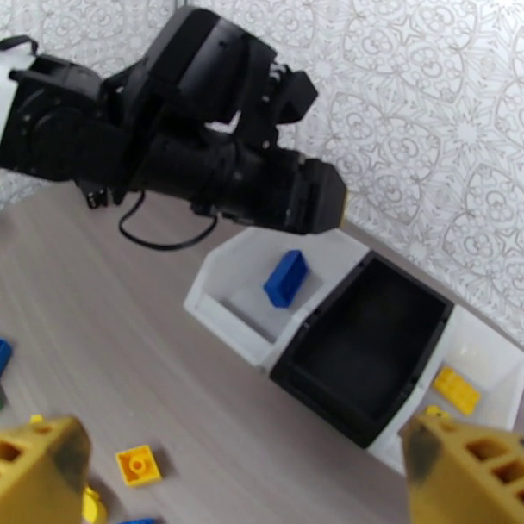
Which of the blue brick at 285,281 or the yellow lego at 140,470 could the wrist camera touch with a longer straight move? the blue brick
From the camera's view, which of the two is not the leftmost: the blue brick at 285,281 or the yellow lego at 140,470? the blue brick
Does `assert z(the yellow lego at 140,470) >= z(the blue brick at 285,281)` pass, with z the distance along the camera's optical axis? no
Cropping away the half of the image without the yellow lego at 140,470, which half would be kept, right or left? left
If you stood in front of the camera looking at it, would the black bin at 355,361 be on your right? no
